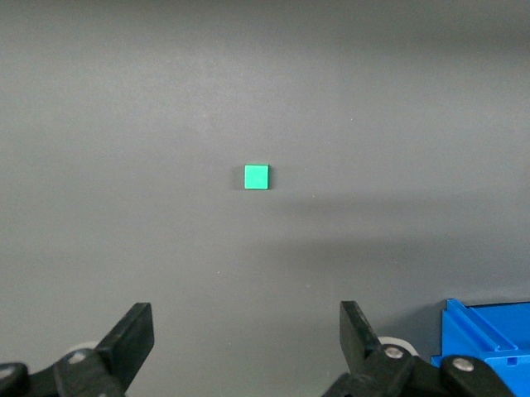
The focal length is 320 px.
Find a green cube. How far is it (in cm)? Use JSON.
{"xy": [257, 173], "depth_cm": 50.0}
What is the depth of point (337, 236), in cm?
53.8
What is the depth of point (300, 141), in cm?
50.7
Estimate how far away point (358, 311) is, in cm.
13.6
